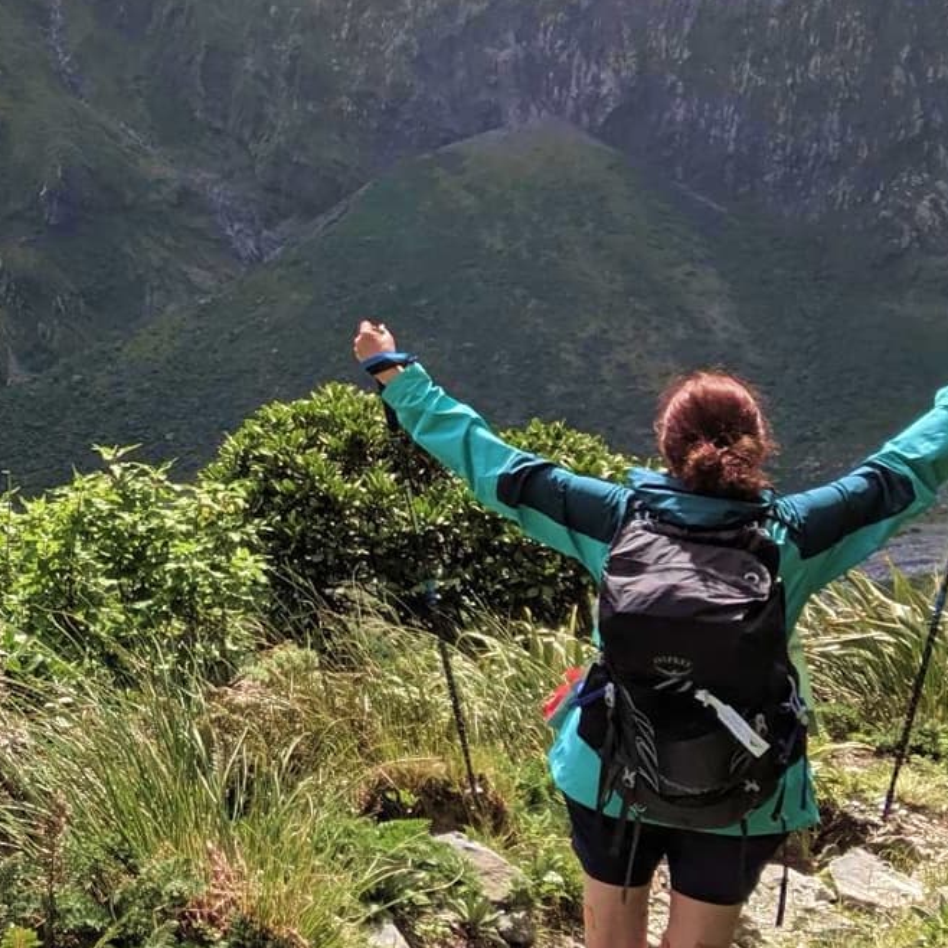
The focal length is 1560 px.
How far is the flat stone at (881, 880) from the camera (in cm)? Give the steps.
Edge pixels: (833, 859), (917, 907)
Physical size ≈ 37.7 cm
Size in the image = √((917 − 833)² + (907 − 859)²) = 97 px
Distance = focal length × physical size ÷ size in the image = 1560 × 37.7 ÷ 97 = 606.3 cm
